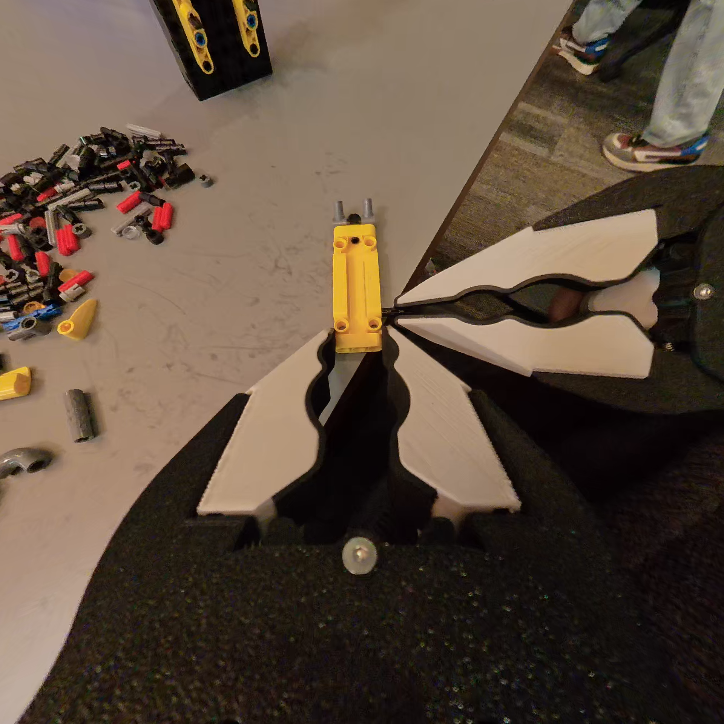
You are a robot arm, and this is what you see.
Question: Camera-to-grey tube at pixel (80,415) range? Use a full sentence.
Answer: The photo places the grey tube at pixel (80,415) at a depth of 13.6 cm.

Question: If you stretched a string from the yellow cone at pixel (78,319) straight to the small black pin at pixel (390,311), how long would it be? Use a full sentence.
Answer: The segment joining the yellow cone at pixel (78,319) and the small black pin at pixel (390,311) has a length of 15.4 cm.

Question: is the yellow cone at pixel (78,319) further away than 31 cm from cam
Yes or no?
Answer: No.

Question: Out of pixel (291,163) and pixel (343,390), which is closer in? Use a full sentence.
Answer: Of the two, pixel (291,163) and pixel (343,390), the one nearest the camera is pixel (343,390).

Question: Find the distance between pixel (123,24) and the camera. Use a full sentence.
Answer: Pixel (123,24) is at a depth of 23.1 cm.

